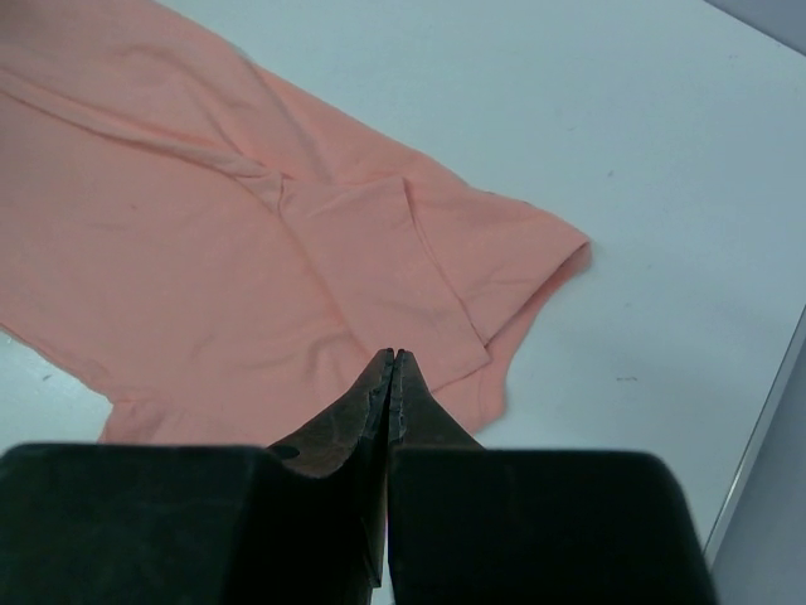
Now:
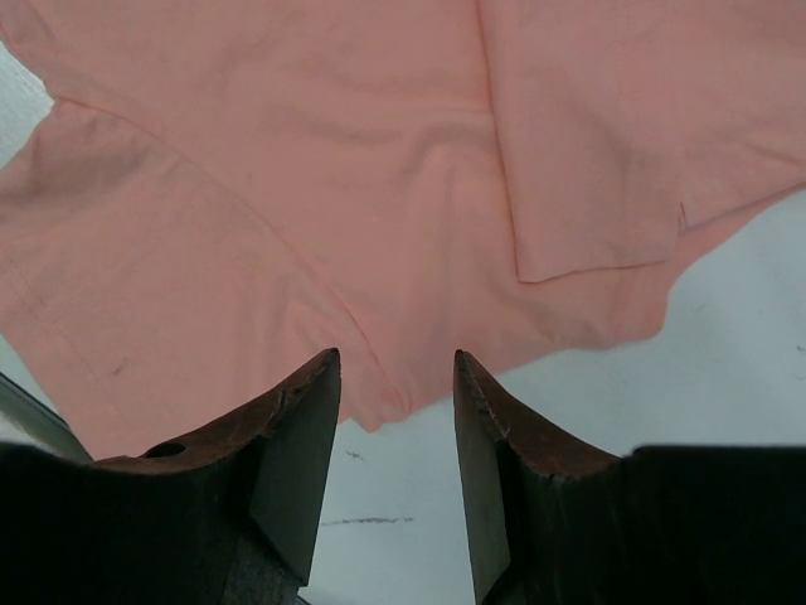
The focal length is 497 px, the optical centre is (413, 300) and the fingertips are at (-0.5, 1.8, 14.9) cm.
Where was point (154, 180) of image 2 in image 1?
[172, 427]
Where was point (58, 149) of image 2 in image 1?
[119, 428]
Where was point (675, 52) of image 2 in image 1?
[432, 252]
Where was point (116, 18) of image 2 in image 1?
[136, 352]
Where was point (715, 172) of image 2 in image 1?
[487, 303]
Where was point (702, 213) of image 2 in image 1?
[494, 328]
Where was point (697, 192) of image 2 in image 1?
[483, 318]
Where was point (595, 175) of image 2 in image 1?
[416, 333]
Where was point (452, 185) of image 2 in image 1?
[338, 368]
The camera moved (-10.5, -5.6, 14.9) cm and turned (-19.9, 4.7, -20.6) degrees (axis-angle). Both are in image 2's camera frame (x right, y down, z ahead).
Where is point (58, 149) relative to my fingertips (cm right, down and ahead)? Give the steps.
In image 1: (119, 428)
Lens distortion: small, but the point shifts too little to triangulate reliably
Depth ~ 21.7 cm
Right of the camera ~ -15.7 cm
Down from the camera ~ -6.7 cm
From the fingertips = (right, down, depth) - fingertips = (-15.7, -6.7, 21.7) - (-0.5, 1.8, 14.9) = (-15.2, -8.5, 6.8) cm
Would the fingertips close on that exact spot? no
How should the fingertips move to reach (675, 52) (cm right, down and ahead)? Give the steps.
In image 1: (432, 252)
Lens distortion: small
With the camera's turn undone = (432, 252) rotated by (19.9, -4.7, 20.6) degrees = (442, 72)
Shift in x = 442 - 675 = -233 px
Pixels from centre = 442 - 413 = 29 px
Depth = (focal length * move right - pixels from centre * move ahead) / shift = (497 * (-10.5) - 29 * 14.9) / (-233) = (-5218.5 - 432.1) / (-233) = -5650.6 / (-233) = 24.3 cm
Right of the camera ~ 13.1 cm
Down from the camera ~ -12.3 cm
From the fingertips = (right, down, depth) - fingertips = (13.1, -12.3, 24.3) - (-0.5, 1.8, 14.9) = (13.6, -14.1, 9.4) cm
Would the fingertips close on that exact spot? no
